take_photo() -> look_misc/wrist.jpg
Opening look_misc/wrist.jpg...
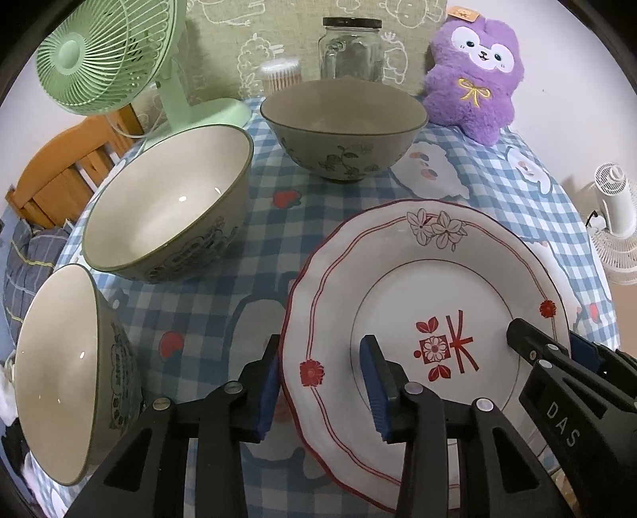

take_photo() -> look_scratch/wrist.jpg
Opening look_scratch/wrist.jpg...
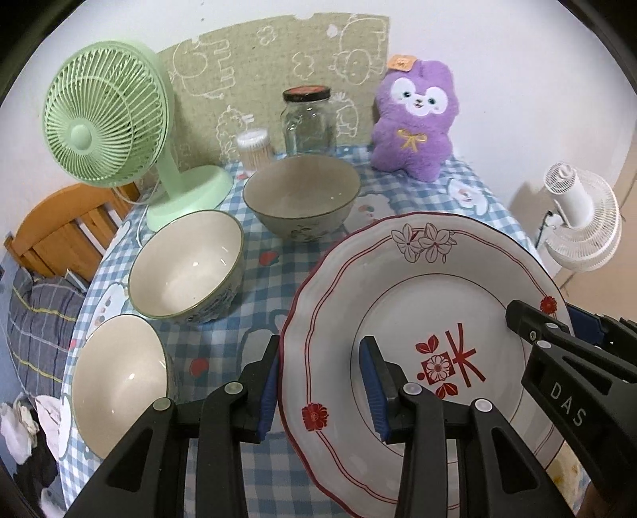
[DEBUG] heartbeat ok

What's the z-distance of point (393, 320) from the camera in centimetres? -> That's 13.4 cm.
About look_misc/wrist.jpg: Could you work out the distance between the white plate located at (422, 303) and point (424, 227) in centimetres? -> That's roughly 4.6 cm.
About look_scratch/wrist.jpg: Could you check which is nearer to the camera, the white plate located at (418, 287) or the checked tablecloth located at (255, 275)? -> That's the white plate.
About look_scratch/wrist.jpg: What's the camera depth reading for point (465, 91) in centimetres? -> The depth is 31.1 cm.
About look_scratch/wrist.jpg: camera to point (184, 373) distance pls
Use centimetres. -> Its depth is about 19.8 cm.
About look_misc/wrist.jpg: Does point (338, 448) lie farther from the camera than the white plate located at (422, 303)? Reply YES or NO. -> NO.
